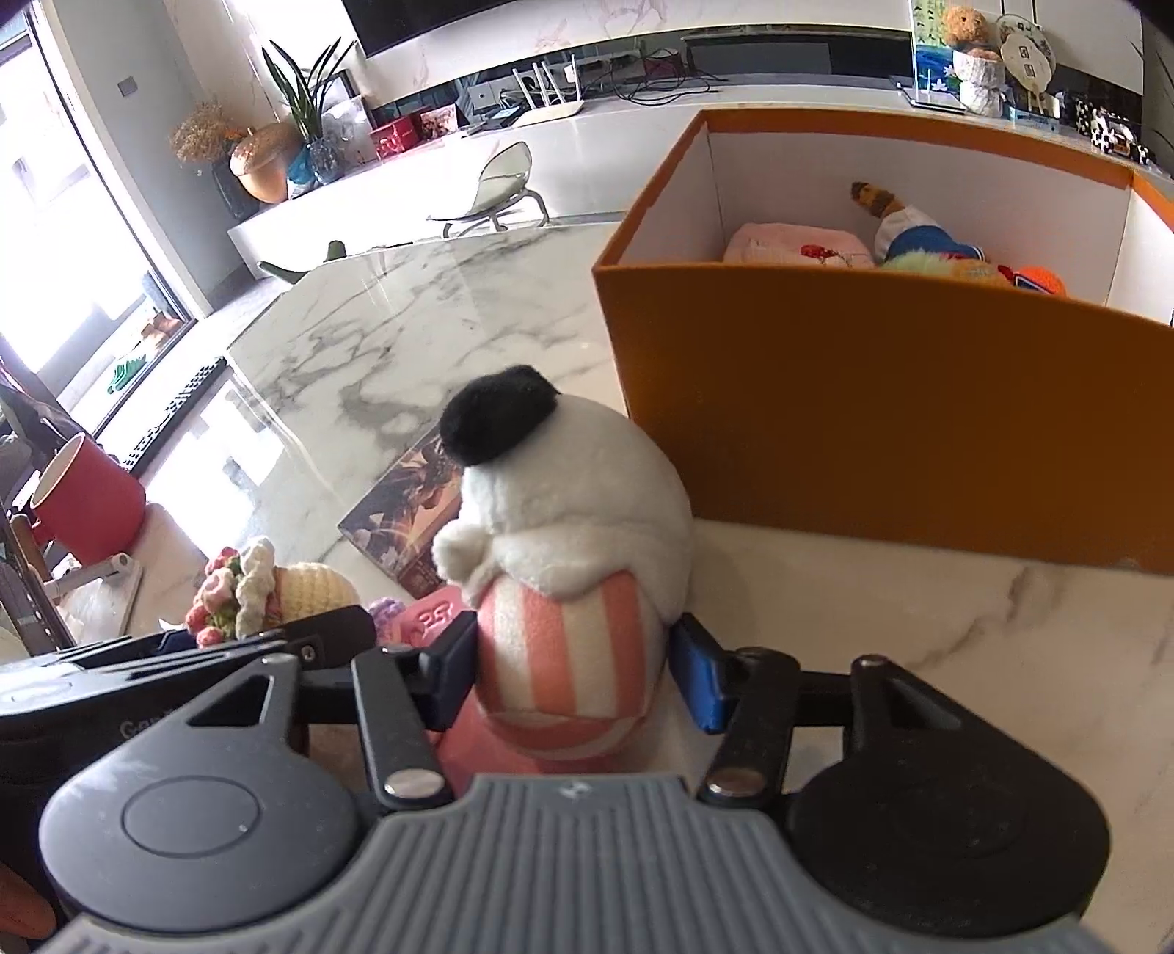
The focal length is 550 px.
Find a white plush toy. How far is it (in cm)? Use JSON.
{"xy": [569, 548], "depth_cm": 12.2}
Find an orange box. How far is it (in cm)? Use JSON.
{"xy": [882, 405], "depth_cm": 14.8}
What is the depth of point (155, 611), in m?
0.287
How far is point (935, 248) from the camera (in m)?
0.226
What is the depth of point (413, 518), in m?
0.238
